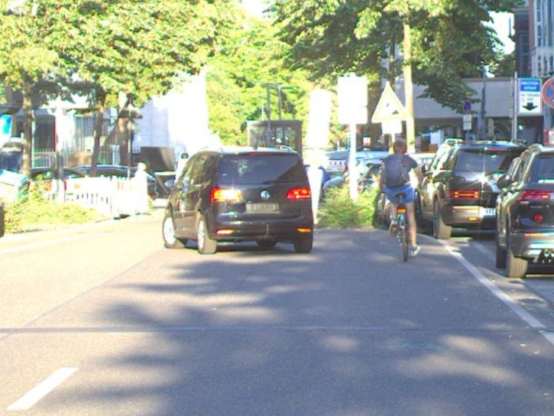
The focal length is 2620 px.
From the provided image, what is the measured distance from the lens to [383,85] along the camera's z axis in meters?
56.4

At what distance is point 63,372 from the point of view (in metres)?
17.8

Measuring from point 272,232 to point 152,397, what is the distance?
23.9m

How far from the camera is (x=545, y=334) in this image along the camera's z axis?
71.2 ft

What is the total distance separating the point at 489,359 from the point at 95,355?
290 centimetres

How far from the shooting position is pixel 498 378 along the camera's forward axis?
17309 mm

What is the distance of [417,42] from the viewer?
219 feet

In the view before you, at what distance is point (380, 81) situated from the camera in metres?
56.5

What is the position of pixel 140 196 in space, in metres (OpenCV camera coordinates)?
(-3.68, -0.29, 71.10)

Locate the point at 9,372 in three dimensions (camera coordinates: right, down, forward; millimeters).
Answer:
(-1805, 1105, 17790)

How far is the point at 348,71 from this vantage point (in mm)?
67591

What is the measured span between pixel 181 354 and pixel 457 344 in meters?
2.27

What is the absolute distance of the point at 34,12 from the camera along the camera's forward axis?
64.6m

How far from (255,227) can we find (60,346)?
19.6m

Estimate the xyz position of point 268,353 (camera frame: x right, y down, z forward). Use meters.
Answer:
(-0.06, 1.07, 19.46)

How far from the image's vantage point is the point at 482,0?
56.5 m
